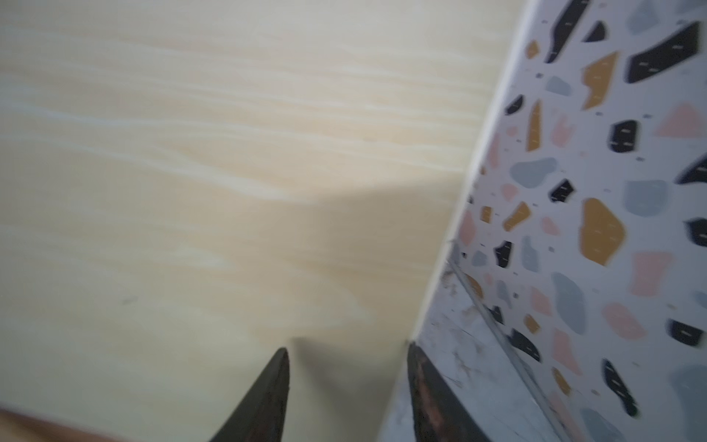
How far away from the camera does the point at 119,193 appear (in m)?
0.098

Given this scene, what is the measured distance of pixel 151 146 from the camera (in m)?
0.093

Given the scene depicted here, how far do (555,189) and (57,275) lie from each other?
1.353 ft

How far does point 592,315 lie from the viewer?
0.843 feet

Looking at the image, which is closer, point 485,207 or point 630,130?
point 630,130

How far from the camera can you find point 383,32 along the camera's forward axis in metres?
0.074

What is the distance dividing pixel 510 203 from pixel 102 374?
1.421 ft

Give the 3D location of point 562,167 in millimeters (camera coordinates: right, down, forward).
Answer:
(241, -55, 279)

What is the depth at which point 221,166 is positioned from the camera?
0.307 feet

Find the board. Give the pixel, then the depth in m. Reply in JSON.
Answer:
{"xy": [228, 154], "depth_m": 0.092}

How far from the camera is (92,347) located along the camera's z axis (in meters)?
0.116

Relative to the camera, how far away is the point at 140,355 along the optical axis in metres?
0.115

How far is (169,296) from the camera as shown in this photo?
106 mm

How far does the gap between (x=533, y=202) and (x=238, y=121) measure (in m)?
0.360

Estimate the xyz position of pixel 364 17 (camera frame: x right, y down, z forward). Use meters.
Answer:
(0.005, -0.058, 0.076)

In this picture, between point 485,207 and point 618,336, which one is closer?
point 618,336

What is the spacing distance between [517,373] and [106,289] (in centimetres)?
38.4

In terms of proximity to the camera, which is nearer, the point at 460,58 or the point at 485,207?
the point at 460,58
